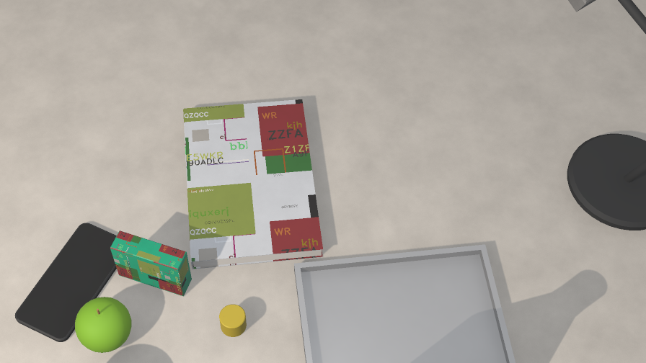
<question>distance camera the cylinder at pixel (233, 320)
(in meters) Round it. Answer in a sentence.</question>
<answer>The distance between the lens and the cylinder at pixel (233, 320) is 1.1 meters.</answer>
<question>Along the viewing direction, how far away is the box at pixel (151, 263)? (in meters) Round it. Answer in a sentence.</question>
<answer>The photo places the box at pixel (151, 263) at a depth of 1.1 meters.</answer>
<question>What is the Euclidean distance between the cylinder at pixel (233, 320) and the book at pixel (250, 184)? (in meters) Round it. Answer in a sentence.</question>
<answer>The estimated distance from the book at pixel (250, 184) to the cylinder at pixel (233, 320) is 0.2 meters.</answer>
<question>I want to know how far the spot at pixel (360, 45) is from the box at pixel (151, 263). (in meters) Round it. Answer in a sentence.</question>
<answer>distance from the spot at pixel (360, 45) to the box at pixel (151, 263) is roughly 0.5 meters</answer>
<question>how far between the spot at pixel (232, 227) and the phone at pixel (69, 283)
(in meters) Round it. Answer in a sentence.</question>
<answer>The real-world distance between the spot at pixel (232, 227) and the phone at pixel (69, 283) is approximately 0.2 meters.</answer>
